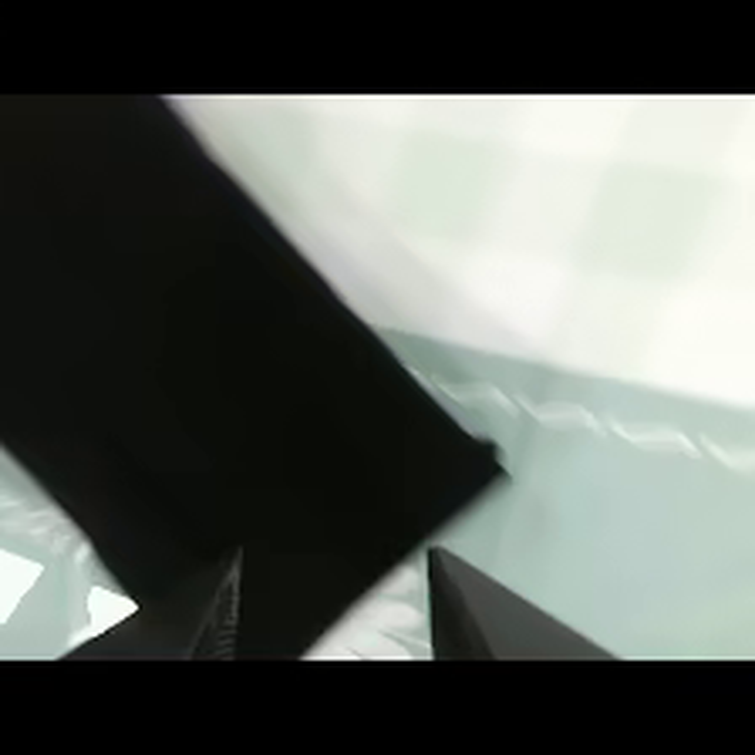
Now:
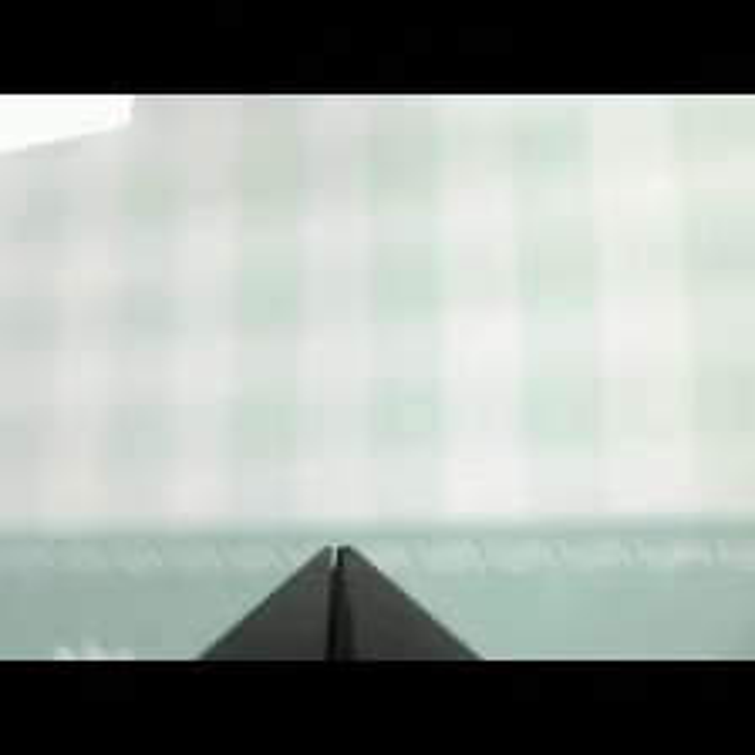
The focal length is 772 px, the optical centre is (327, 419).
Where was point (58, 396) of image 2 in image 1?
[324, 137]
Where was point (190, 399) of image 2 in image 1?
[524, 192]
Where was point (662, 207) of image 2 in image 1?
out of view
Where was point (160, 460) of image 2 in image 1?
[454, 271]
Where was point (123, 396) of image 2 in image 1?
[420, 161]
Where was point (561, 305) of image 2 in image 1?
out of view
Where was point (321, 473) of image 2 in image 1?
[703, 359]
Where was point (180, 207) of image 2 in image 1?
out of view
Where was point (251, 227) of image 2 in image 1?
out of view
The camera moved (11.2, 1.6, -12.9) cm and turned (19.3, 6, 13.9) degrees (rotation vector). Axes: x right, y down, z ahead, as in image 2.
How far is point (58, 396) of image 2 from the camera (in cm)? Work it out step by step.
Same point in image 1: (324, 137)
Lens distortion: small
Without the rotation = (324, 137) rotated by (-19.3, -6, -13.9) degrees = (212, 423)
Parallax in x = 212 − 58 = 154 px
Pixels from centre = 212 − 327 = -115 px
Depth = (focal length × move right − pixels from centre × move ahead) / parallax = (772 × 11.2 − (-115) × (-12.9)) / 154 = (8646.4 − 1483.5) / 154 = 7162.9 / 154 = 46.5 cm
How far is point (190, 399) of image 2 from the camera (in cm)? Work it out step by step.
Same point in image 1: (524, 192)
Lens distortion: small
Without the rotation = (524, 192) rotated by (-19.3, -6, -13.9) degrees = (407, 429)
Parallax in x = 407 − 190 = 217 px
Pixels from centre = 407 − 327 = 80 px
Depth = (focal length × move right − pixels from centre × move ahead) / parallax = (772 × 11.2 − 80 × (-12.9)) / 217 = (8646.4 − (-1032)) / 217 = 9678.4 / 217 = 44.6 cm
